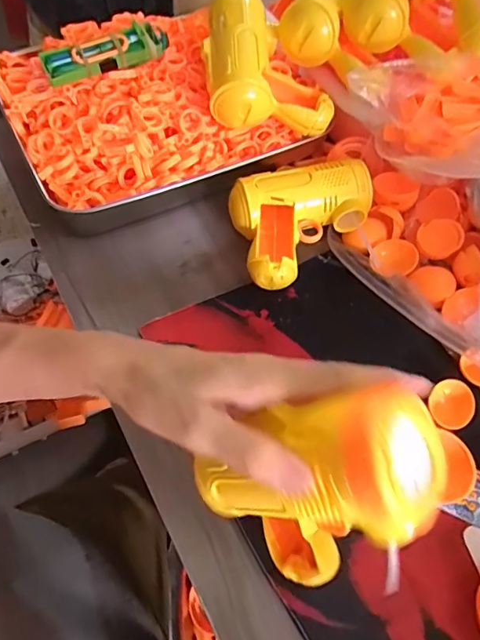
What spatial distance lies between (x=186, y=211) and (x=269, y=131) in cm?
11.4

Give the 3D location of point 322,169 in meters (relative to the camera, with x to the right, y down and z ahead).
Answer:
(0.078, -0.141, 0.446)

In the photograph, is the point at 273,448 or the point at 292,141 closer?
the point at 273,448

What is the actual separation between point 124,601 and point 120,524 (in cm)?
8.9

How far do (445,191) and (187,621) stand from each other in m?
0.512

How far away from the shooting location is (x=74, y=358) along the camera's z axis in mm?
263

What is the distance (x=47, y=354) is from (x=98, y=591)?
221 mm

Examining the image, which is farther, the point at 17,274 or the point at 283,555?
the point at 17,274

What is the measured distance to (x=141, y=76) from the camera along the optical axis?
461 mm

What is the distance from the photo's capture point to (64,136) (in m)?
0.442

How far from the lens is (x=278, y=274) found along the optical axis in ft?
1.339

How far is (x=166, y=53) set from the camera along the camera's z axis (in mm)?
467

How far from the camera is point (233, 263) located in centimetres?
45.3

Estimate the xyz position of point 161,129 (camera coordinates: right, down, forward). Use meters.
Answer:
(-0.074, -0.179, 0.442)

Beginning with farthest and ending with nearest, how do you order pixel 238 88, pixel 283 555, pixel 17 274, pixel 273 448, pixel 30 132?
pixel 17 274 → pixel 30 132 → pixel 238 88 → pixel 283 555 → pixel 273 448

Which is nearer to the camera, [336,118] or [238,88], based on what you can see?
[238,88]

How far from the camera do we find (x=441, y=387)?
40.2 cm

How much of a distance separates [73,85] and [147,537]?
437 mm

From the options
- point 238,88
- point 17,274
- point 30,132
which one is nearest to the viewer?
point 238,88

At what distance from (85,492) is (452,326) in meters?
0.398

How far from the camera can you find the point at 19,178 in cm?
49.3

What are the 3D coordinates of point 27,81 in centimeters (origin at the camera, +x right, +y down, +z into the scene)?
(-20.4, -22.9, 44.8)

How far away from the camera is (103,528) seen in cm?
47.4
